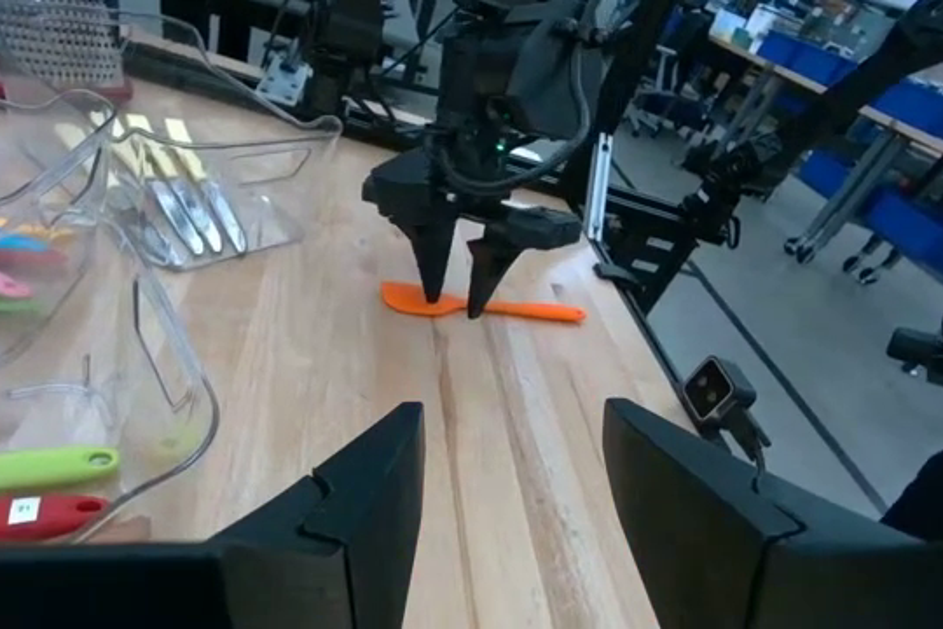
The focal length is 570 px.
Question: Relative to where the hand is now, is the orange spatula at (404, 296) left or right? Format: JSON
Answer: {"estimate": "left"}

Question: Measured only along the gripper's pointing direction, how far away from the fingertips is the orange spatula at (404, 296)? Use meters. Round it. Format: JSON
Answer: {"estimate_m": 0.36}

